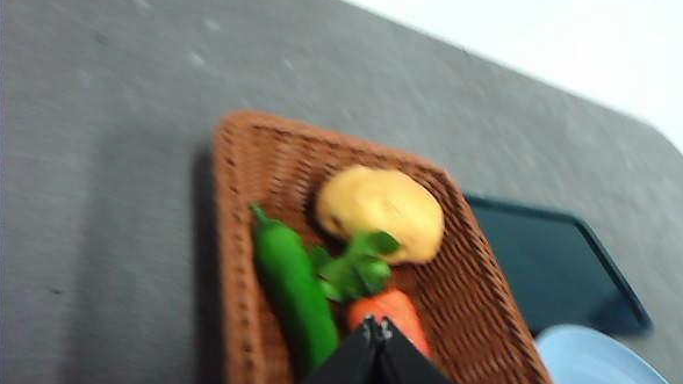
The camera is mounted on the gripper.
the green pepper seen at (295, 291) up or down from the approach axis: down
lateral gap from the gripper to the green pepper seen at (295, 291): left: 0.046 m
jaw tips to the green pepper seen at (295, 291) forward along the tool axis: 0.150 m
